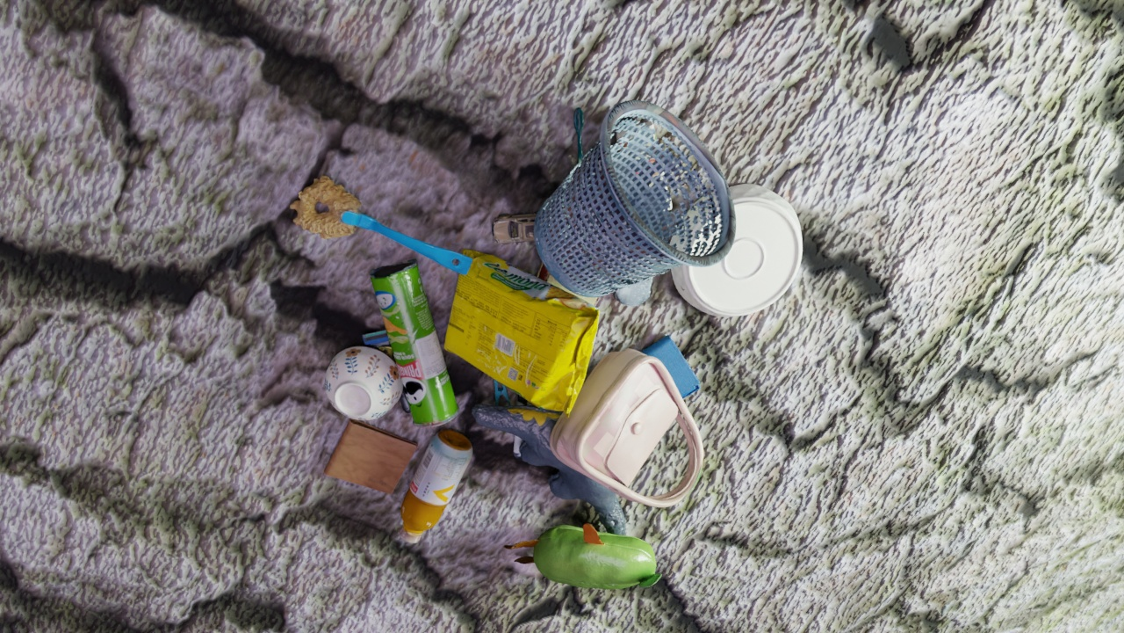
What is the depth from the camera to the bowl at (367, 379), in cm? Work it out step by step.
Edge pixels: (323, 383), (402, 384)
Physical size across the line of sight ≈ 11.4 cm
Size in the image = √((402 − 323)² + (384 − 383)²) = 79 px
Focal length ≈ 810 px
Depth = focal length × physical size / size in the image = 810 × 11.4 / 79 = 116.9 cm
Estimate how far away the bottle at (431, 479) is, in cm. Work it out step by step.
Edge pixels: (460, 432), (401, 538)
Physical size across the line of sight ≈ 18.9 cm
Size in the image = √((460 − 401)² + (538 − 432)²) = 121 px
Depth = focal length × physical size / size in the image = 810 × 18.9 / 121 = 126.5 cm
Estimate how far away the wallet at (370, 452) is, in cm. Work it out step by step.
Edge pixels: (336, 445), (404, 471)
Physical size across the line of sight ≈ 11.3 cm
Size in the image = √((404 − 336)² + (471 − 445)²) = 73 px
Depth = focal length × physical size / size in the image = 810 × 11.3 / 73 = 125.4 cm
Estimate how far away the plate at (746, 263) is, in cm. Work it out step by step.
Edge pixels: (784, 198), (704, 312)
Physical size across the line of sight ≈ 20.7 cm
Size in the image = √((784 − 704)² + (312 − 198)²) = 139 px
Depth = focal length × physical size / size in the image = 810 × 20.7 / 139 = 120.6 cm
